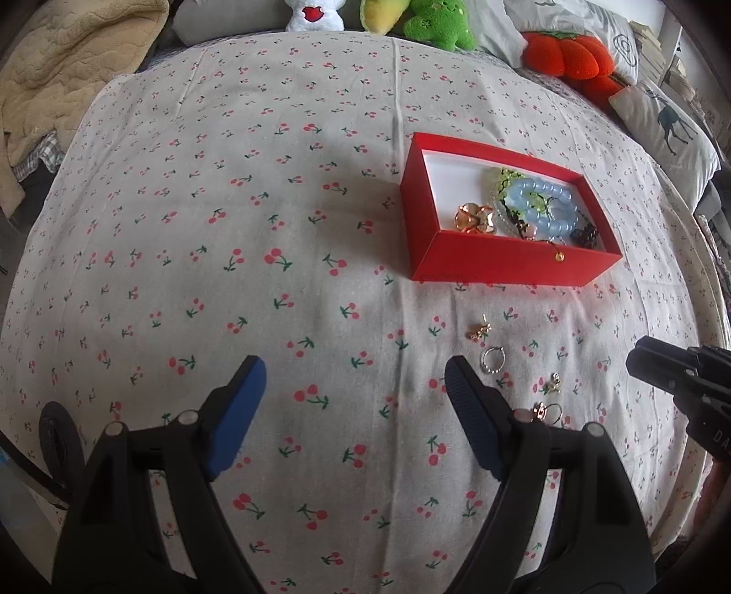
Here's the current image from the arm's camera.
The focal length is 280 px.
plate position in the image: Not in frame
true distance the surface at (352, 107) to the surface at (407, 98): 7.9 centimetres
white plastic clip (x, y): No white plastic clip in view
